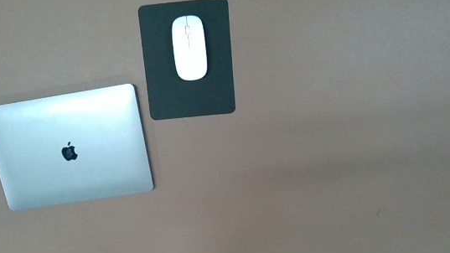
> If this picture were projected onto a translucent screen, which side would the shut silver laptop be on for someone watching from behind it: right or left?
right
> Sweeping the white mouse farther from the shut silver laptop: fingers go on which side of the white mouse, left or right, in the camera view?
left
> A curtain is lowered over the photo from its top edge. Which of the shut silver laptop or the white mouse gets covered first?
the white mouse
